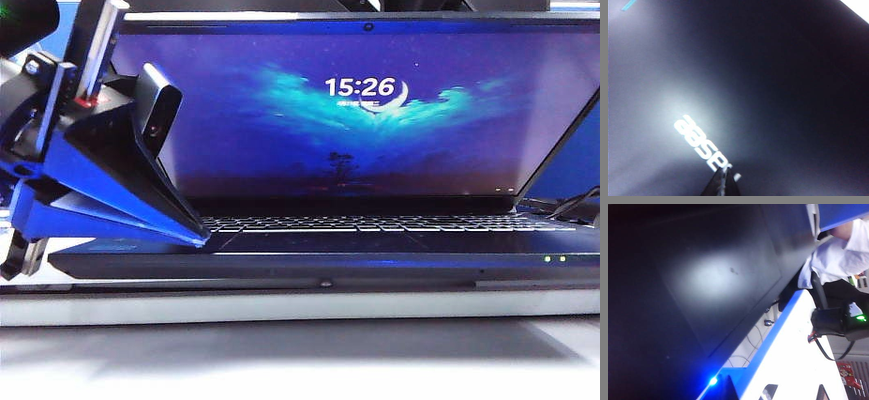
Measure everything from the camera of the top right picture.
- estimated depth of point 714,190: 7.8 cm
